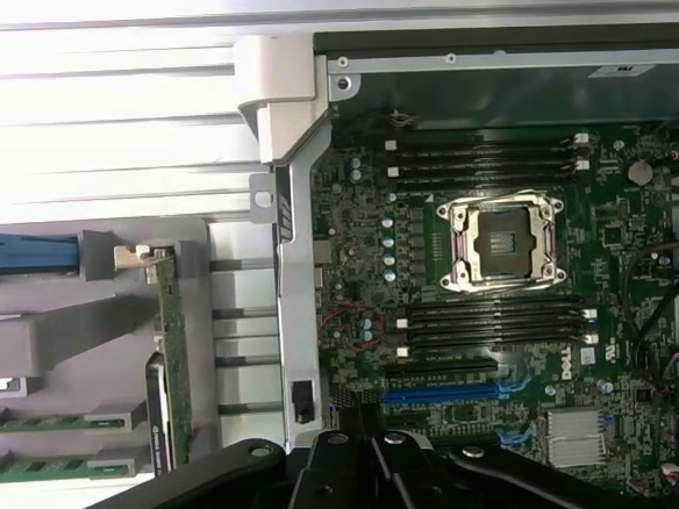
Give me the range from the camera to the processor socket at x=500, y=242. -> approximately 36.1 cm
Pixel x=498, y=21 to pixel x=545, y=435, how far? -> approximately 33.9 cm
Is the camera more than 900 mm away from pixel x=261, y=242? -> no
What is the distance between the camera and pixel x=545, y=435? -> approximately 36.6 cm
